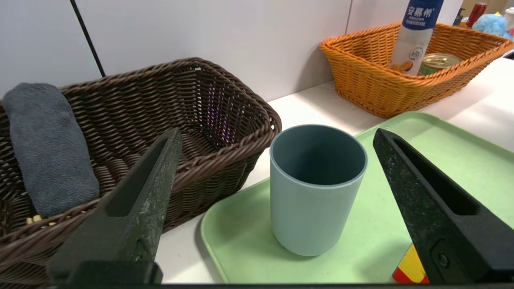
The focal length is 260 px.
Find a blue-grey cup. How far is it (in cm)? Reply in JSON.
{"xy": [318, 157], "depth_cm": 23.1}
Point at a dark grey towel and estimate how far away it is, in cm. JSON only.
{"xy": [47, 137], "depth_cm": 23.3}
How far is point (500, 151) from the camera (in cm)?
32.2
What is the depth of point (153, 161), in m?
0.097
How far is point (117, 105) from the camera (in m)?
0.311
